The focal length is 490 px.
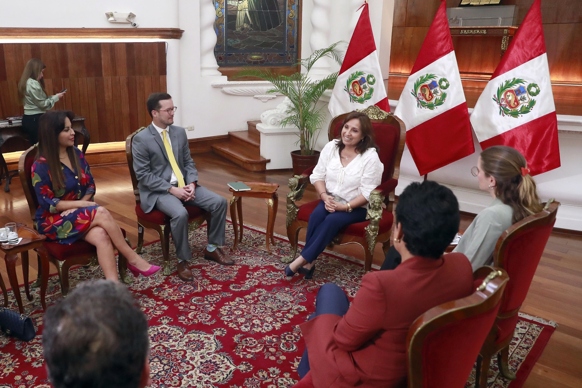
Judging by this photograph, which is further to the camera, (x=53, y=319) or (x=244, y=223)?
(x=244, y=223)

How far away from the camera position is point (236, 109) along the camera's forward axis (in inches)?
304

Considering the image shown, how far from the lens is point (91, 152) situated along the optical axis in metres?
6.63

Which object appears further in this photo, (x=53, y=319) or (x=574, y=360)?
(x=574, y=360)

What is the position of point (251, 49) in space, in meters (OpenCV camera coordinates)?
(-0.63, -2.29, 7.80)

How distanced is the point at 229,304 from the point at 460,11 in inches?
270

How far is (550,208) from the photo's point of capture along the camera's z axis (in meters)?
2.20

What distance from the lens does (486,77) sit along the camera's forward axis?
825cm

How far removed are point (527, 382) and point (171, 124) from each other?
9.82 ft

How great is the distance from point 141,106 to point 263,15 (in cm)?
245

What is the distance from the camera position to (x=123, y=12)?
254 inches

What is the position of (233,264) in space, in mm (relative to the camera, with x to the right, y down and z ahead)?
(-450, 556, 3860)

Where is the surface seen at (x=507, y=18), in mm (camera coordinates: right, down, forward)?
(3376, -2733, 7718)

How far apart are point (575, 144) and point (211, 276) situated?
342 cm

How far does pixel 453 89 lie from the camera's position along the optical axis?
4.49 meters

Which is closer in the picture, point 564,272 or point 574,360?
point 574,360

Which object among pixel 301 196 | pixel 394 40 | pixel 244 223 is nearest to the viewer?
pixel 301 196

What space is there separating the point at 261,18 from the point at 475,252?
6.35 metres

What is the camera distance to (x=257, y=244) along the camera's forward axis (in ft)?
14.0

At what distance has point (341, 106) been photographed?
5.26 metres

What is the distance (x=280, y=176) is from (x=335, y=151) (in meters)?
2.64

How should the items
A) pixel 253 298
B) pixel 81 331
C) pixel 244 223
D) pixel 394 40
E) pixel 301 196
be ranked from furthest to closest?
pixel 394 40 > pixel 244 223 > pixel 301 196 > pixel 253 298 > pixel 81 331

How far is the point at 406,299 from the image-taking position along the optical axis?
155cm
